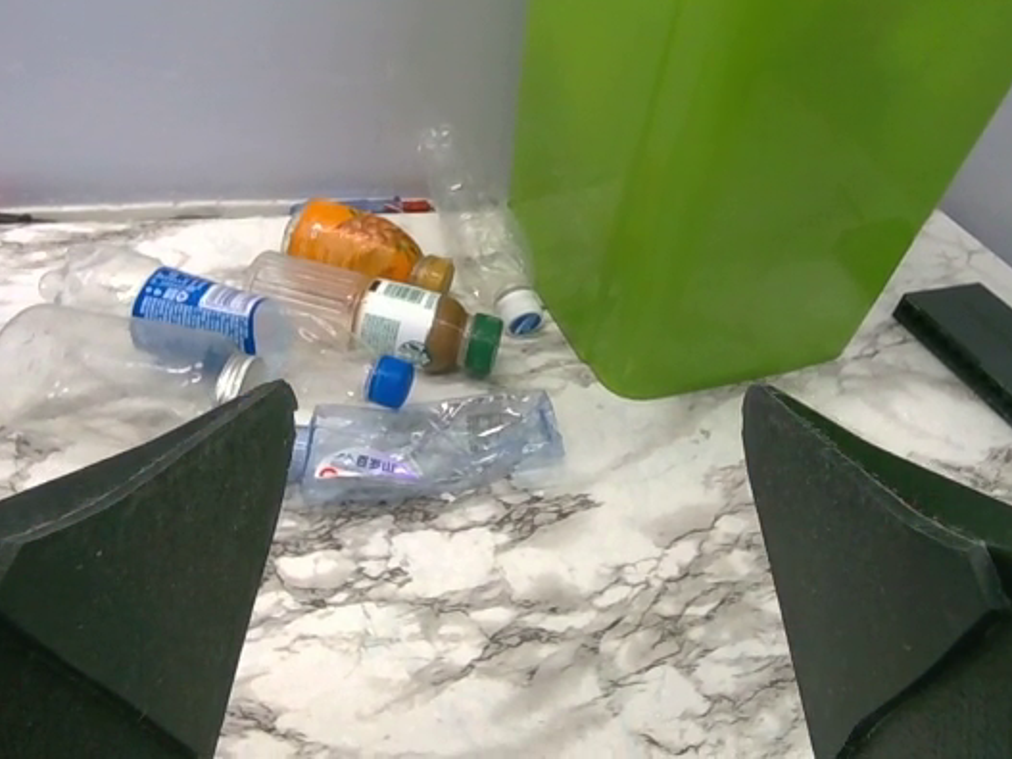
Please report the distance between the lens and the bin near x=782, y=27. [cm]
36.0 centimetres
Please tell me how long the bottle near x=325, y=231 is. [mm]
118 millimetres
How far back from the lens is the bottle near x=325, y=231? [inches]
20.7 inches
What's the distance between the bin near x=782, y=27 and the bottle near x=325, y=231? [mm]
326 millimetres
